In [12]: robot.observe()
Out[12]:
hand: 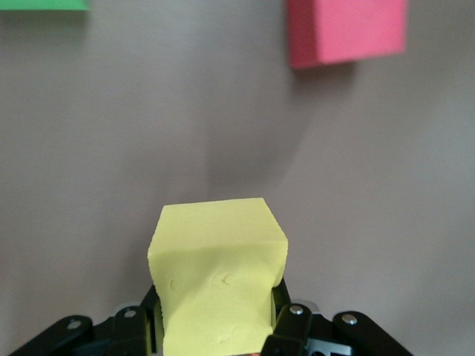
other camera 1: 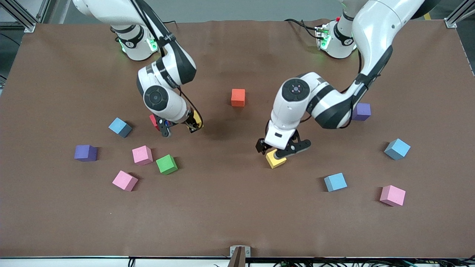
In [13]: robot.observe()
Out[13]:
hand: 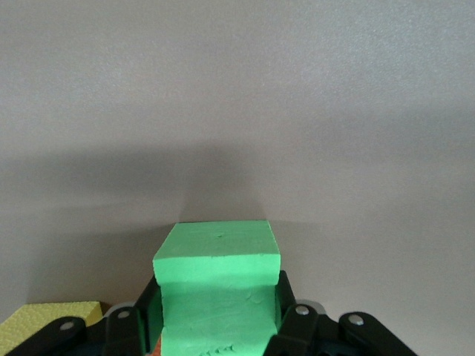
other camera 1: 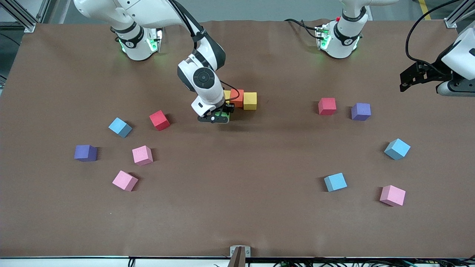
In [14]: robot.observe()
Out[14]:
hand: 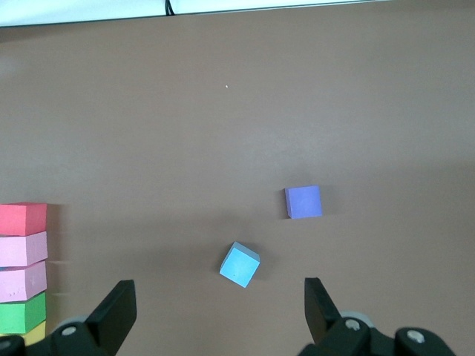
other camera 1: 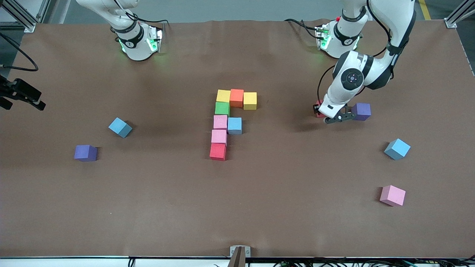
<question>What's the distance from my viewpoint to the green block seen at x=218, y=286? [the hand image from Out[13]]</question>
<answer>135 millimeters</answer>
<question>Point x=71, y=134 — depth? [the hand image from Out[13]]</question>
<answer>182 millimeters</answer>
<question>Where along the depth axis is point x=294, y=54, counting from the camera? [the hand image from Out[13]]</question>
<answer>164 millimeters</answer>
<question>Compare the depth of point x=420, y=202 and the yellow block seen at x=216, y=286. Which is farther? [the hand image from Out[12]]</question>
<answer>point x=420, y=202</answer>
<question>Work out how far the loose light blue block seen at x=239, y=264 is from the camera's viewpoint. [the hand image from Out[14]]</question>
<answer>564 millimeters</answer>
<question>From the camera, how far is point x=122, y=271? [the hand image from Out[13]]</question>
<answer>204 millimeters</answer>
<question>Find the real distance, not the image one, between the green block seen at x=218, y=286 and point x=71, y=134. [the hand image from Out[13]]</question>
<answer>134 millimeters</answer>
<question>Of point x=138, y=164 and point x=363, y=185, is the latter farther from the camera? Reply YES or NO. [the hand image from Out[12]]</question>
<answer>YES</answer>
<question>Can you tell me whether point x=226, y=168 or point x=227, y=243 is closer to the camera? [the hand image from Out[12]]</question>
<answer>point x=227, y=243</answer>
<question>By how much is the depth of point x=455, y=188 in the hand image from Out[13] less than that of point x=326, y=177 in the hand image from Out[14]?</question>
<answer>439 millimeters</answer>
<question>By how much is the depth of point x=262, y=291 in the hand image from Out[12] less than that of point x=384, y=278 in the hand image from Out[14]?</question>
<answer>482 millimeters</answer>
